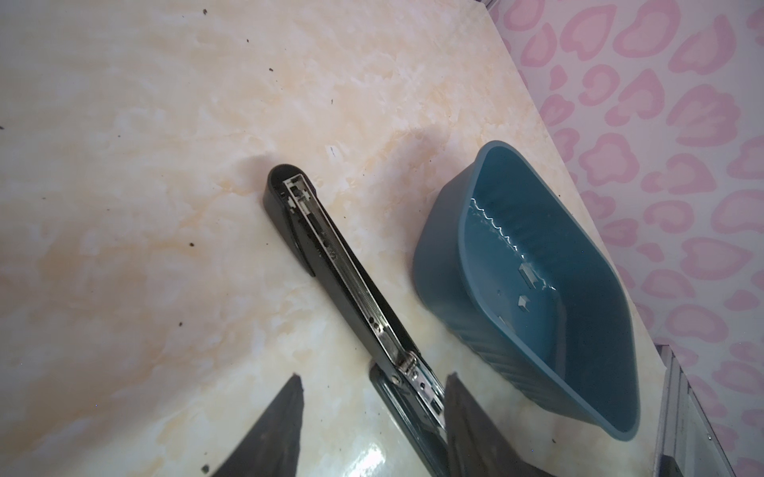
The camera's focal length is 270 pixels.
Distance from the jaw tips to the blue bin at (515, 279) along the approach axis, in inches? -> 7.1 in
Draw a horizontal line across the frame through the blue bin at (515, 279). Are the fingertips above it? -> no
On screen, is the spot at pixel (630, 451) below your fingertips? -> yes
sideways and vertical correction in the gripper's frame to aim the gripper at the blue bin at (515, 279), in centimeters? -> 16.2 cm right; 8.3 cm down
